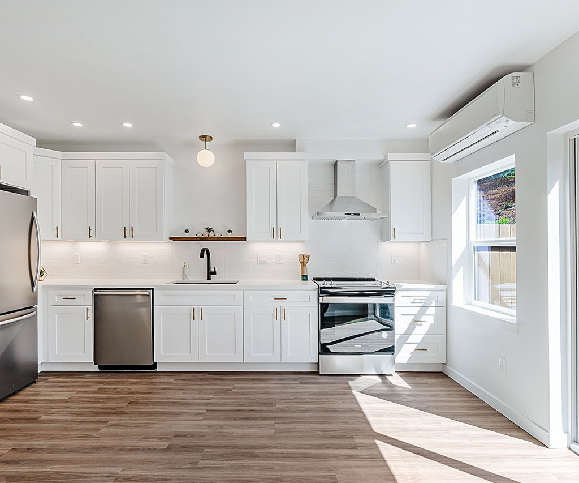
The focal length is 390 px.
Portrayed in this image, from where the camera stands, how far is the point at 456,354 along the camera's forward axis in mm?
3834

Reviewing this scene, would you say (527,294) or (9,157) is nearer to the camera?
(527,294)

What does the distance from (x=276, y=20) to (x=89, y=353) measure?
360cm

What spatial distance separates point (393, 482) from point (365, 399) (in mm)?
1188

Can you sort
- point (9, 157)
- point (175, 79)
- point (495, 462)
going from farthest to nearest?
point (9, 157) > point (175, 79) > point (495, 462)

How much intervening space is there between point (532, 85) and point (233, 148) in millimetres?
3108

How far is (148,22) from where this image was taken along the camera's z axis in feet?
6.99

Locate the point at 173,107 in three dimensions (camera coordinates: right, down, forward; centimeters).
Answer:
(-102, -117, 346)

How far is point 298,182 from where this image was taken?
4402mm

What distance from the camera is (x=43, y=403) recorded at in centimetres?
325

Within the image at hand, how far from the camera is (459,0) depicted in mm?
1934

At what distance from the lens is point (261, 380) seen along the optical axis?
3.82 m

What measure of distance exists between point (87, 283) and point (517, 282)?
3936mm

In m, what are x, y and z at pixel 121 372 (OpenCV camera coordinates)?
(-1.73, 1.35, 4.05)

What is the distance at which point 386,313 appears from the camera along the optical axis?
402 centimetres

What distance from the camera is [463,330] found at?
365 centimetres

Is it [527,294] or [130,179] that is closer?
[527,294]

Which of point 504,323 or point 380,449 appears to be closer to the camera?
point 380,449

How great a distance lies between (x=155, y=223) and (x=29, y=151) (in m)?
1.33

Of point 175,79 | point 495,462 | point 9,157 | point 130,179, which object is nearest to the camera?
point 495,462

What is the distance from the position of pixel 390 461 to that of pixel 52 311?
3538 mm

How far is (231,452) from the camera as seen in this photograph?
2465mm

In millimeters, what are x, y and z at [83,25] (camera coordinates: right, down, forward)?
(-1130, -1184, 2160)
